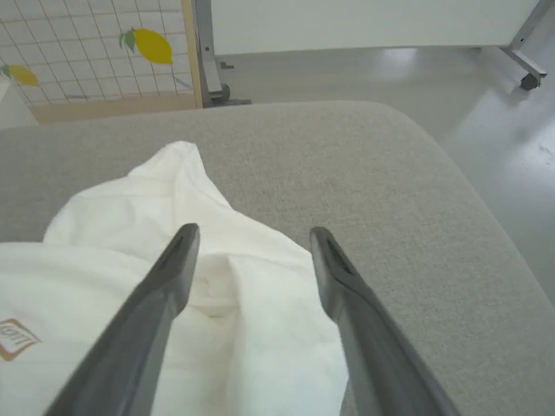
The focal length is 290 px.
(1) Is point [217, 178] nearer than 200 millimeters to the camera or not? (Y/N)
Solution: N.
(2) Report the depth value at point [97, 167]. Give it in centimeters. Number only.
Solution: 26.8
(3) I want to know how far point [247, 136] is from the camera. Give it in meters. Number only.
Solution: 0.321
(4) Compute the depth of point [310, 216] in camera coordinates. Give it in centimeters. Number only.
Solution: 25.8
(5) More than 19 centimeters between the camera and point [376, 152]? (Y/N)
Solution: Y.
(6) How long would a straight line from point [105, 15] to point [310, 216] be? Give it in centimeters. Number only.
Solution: 66.8
